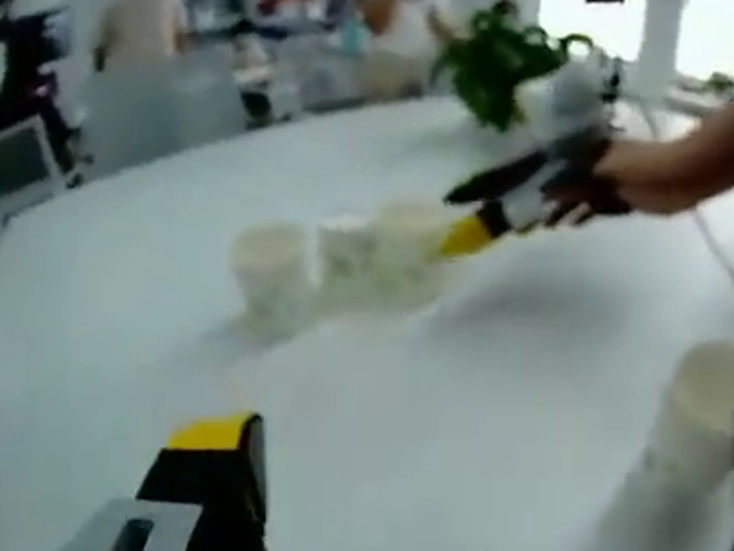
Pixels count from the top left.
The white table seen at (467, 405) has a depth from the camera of 292 millimeters.
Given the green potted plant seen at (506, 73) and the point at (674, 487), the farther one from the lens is the green potted plant seen at (506, 73).
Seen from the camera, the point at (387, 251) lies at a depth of 360 millimeters.
